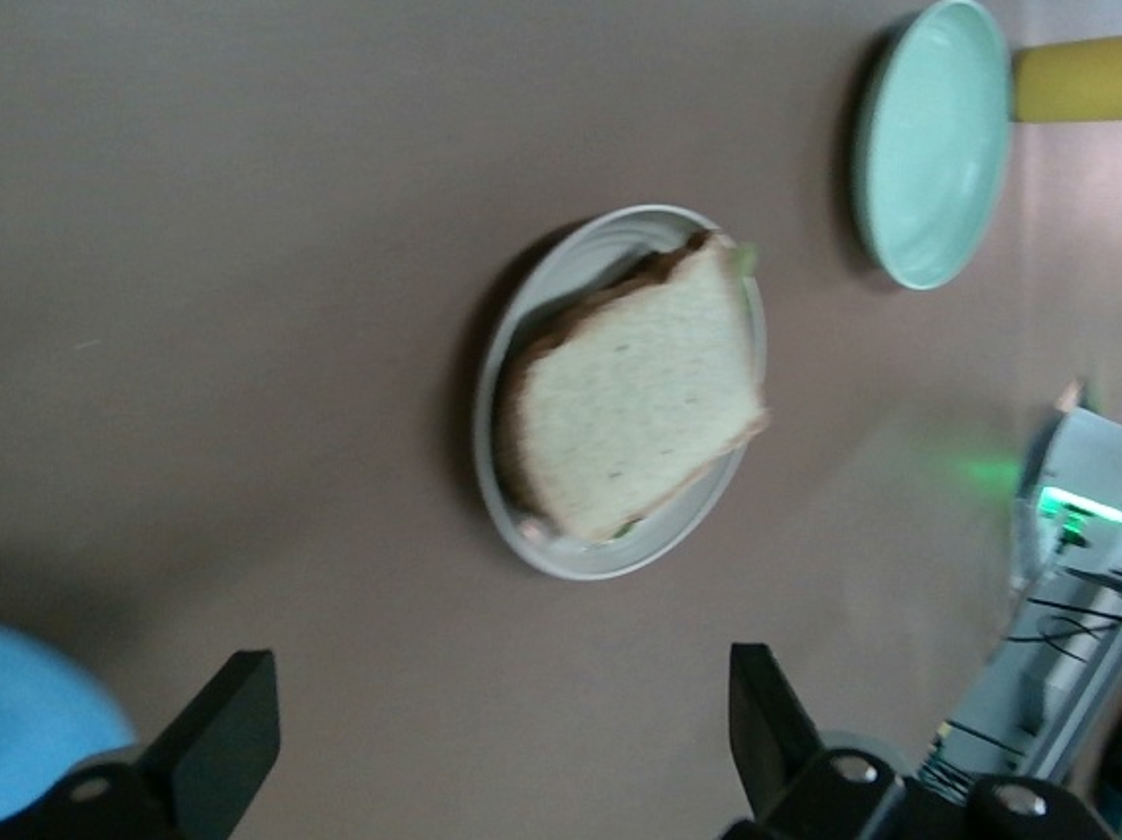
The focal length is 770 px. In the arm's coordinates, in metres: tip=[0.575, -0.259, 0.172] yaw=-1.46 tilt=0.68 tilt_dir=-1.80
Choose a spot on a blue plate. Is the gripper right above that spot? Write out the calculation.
Blue plate: at (12, 712)
Spot straight below the gripper: (256, 432)
Error right in the picture ~ -0.095 m
Error up in the picture ~ -0.074 m
Picture right, in the arm's axes = (cos(yaw), sin(yaw)) = (cos(-1.46), sin(-1.46)) = (0.111, -0.994)
Picture up, in the arm's axes = (-sin(yaw), cos(yaw)) = (0.994, 0.111)
Move = error right * picture right + error up * picture up = -0.095 * (0.111, -0.994) + (-0.074) * (0.994, 0.111) = (-0.084, 0.086) m
New position = tip + move = (0.575, -0.259) + (-0.084, 0.086) = (0.491, -0.173) m
Length of the move = sqrt((-0.084)**2 + 0.086**2) = 0.120 m
Lined up (within 0.02 m)? 0.120 >= 0.02, so no
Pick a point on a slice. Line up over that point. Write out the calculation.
Slice: at (635, 391)
Spot straight below the gripper: (256, 432)
Error right in the picture ~ 0.156 m
Error up in the picture ~ -0.003 m
Picture right, in the arm's axes = (cos(yaw), sin(yaw)) = (cos(-1.46), sin(-1.46)) = (0.111, -0.994)
Picture up, in the arm's axes = (-sin(yaw), cos(yaw)) = (0.994, 0.111)
Move = error right * picture right + error up * picture up = 0.156 * (0.111, -0.994) + (-0.003) * (0.994, 0.111) = (0.014, -0.155) m
New position = tip + move = (0.575, -0.259) + (0.014, -0.155) = (0.589, -0.414) m
Length of the move = sqrt(0.014**2 + (-0.155)**2) = 0.156 m
Lined up before moving (within 0.02 m)? 0.156 >= 0.02, so no
